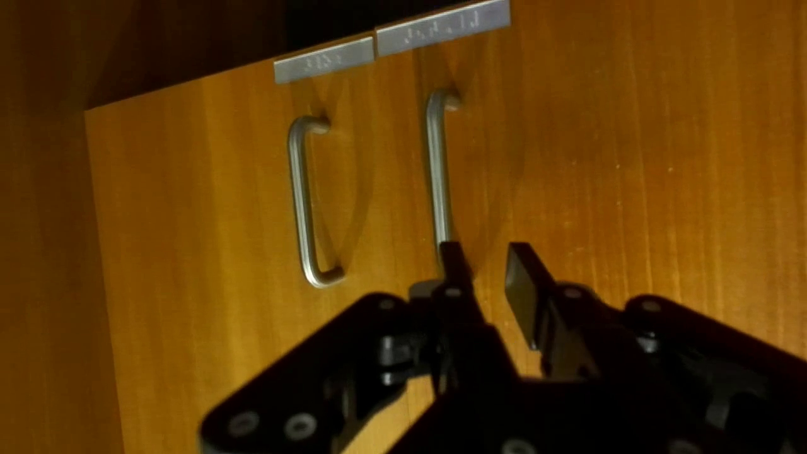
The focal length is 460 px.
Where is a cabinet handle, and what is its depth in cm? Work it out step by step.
Position in the image: (444, 99)
Opposite edges: (434, 237), (444, 89)
Size in pixels = √((444 - 434)² + (237 - 89)²) = 148 px
True size ≈ 7.3 cm
Distance from the camera = focal length × true size / size in pixels = 460 × 7.3 / 148 = 22.7 cm
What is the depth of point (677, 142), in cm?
20.7
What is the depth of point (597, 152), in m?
0.221
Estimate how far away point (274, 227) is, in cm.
31.9
